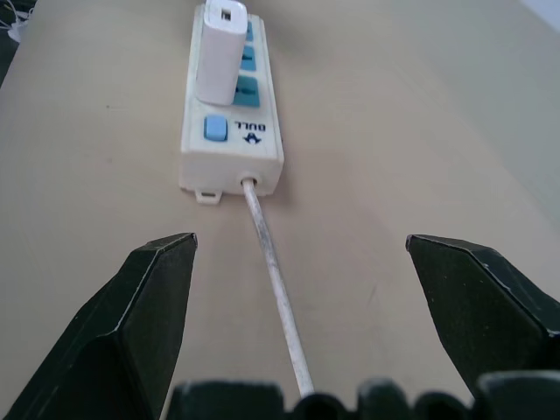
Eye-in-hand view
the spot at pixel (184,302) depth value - 9.1 cm
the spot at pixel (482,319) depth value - 7.1 cm
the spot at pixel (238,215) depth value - 20.5 cm
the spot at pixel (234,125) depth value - 20.3 cm
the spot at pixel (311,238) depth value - 20.8 cm
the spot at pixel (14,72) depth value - 22.9 cm
